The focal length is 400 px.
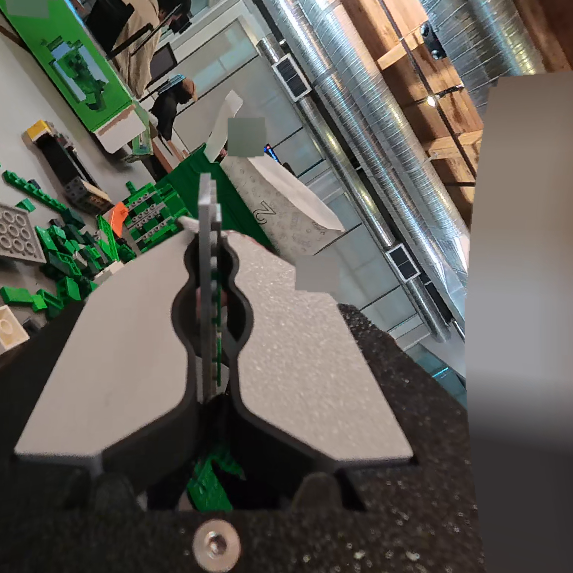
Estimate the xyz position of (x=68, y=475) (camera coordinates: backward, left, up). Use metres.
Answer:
(-0.057, 0.033, -0.028)

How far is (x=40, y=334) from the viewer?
0.08 m

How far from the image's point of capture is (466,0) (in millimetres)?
2547

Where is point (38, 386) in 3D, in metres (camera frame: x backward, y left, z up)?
(-0.068, 0.046, -0.018)

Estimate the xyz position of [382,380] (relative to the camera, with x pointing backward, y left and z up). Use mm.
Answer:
(-82, -17, -17)

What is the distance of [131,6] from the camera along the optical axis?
1.78 m

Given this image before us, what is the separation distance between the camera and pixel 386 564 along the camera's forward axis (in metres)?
0.05

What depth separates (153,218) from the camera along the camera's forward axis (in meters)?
0.42

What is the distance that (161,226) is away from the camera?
414 millimetres

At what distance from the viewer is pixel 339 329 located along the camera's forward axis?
0.304 feet

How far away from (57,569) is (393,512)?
0.146 feet

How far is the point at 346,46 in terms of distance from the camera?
15.094ft

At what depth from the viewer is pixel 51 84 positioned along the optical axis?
18.69 inches
